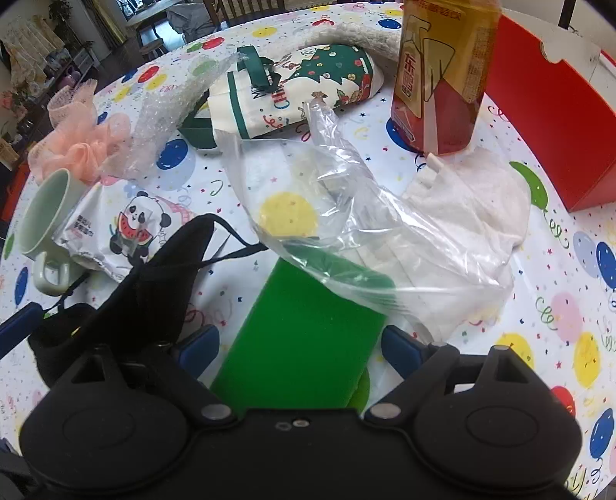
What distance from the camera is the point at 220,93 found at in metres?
0.22

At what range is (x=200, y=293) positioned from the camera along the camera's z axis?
189 millimetres

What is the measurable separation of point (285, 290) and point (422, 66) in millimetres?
162

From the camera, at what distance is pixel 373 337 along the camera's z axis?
0.14 meters

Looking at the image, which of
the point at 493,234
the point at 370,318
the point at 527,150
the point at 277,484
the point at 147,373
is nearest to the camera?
the point at 277,484

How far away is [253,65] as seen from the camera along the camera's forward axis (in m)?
0.23

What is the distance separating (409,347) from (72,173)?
28.7cm

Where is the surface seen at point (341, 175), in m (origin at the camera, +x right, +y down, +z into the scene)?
(0.023, -0.052, 0.171)

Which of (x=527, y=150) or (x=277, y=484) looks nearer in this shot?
(x=277, y=484)

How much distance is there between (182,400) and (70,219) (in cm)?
18.6

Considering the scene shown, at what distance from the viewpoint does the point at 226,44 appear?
1.132 feet

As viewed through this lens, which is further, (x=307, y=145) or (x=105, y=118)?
(x=105, y=118)

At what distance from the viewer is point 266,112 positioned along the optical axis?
0.21 m

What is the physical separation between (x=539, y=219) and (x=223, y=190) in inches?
10.20

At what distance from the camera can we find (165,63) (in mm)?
361

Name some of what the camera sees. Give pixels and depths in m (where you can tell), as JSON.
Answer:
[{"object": "Christmas-print bag", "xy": [300, 92], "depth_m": 0.205}, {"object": "panda packet", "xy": [127, 227], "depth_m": 0.178}, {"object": "white cloth", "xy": [477, 207], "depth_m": 0.164}, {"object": "green sponge", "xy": [303, 334], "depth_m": 0.140}, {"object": "clear plastic bag", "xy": [346, 215]}, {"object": "tea bottle", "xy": [442, 73], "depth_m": 0.134}]

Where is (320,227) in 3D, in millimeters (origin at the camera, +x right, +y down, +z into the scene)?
(11, -22, 191)

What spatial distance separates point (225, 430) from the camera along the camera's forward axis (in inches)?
2.11
